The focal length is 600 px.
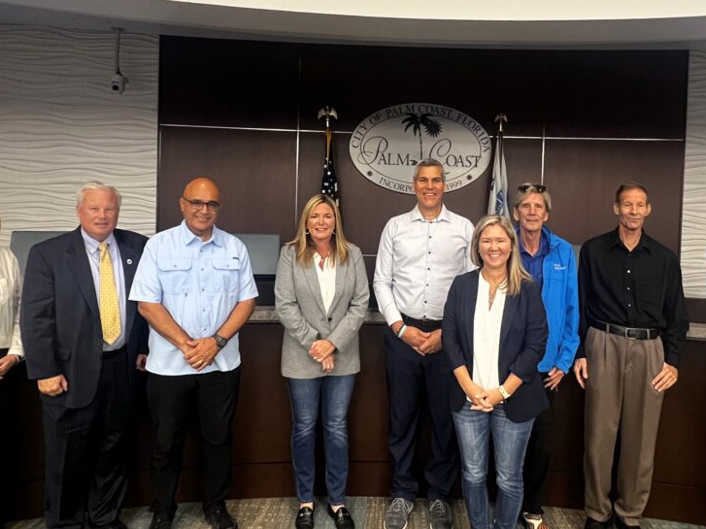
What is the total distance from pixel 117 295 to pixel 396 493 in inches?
64.8

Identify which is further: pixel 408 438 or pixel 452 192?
pixel 452 192

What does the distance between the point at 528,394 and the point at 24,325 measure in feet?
6.86

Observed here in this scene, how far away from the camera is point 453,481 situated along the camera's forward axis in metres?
2.99

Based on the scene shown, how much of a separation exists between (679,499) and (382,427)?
1.58 metres

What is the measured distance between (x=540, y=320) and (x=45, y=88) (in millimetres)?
4560

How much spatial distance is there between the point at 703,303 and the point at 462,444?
1.89 metres

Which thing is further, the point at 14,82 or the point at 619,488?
the point at 14,82

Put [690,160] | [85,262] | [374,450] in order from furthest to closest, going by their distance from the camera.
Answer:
[690,160] > [374,450] > [85,262]

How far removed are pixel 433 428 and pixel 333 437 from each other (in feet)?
1.60

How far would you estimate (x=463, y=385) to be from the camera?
2.39 meters

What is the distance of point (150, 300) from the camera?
2.64 meters

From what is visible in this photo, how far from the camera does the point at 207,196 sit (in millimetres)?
2672

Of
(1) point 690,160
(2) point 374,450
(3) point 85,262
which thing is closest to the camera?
(3) point 85,262

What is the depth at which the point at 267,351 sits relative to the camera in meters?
3.13

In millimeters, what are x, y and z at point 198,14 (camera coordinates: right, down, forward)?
(-902, -1470, 3619)

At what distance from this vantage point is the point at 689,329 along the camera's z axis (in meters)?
2.86

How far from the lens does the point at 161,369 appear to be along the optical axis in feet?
8.75

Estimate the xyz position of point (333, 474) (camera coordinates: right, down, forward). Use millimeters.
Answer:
(-93, 1026, 2937)

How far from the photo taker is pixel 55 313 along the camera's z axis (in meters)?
2.61

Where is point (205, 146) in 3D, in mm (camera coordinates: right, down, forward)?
(-1243, -1000, 5191)

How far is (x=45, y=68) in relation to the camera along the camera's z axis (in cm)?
509

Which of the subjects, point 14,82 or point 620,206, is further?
point 14,82
